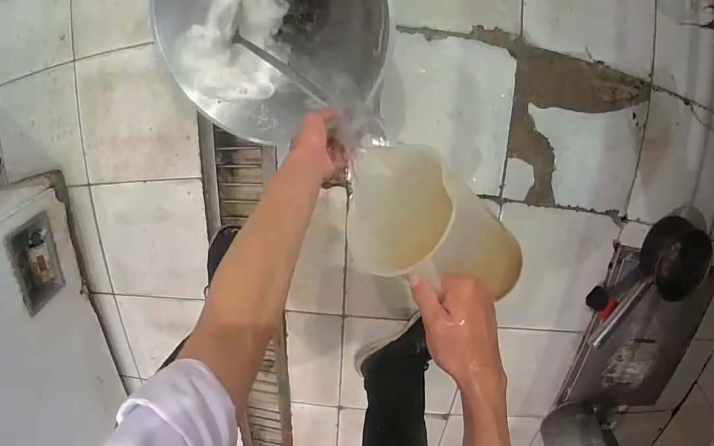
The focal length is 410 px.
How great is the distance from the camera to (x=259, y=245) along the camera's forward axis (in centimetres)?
39.4

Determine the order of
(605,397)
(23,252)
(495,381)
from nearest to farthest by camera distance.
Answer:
1. (495,381)
2. (23,252)
3. (605,397)

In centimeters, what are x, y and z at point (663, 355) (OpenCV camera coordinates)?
(88.1, 31.7, 86.4)

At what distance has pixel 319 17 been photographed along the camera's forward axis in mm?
638

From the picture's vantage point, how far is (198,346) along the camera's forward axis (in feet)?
1.012

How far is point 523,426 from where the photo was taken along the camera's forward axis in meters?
1.021

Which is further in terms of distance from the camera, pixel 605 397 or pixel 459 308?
pixel 605 397

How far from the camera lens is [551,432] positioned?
93.0 centimetres

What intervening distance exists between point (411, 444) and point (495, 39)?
722 mm

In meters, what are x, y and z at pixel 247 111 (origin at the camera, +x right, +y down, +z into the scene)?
(-0.192, -0.207, 0.704)

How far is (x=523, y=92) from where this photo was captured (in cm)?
69.1

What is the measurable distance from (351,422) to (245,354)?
828mm

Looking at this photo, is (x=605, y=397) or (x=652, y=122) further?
(x=605, y=397)

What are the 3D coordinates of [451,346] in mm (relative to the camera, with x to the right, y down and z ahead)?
(85, 107, 344)

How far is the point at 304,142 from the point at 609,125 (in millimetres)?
610

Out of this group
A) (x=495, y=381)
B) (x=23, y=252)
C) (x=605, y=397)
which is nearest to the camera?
(x=495, y=381)

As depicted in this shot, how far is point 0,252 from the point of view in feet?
1.808

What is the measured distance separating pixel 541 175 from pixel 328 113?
443 mm

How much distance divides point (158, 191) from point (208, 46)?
338 millimetres

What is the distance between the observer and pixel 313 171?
20.52 inches

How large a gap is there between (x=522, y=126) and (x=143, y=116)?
0.750 meters

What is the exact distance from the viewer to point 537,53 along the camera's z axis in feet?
2.168
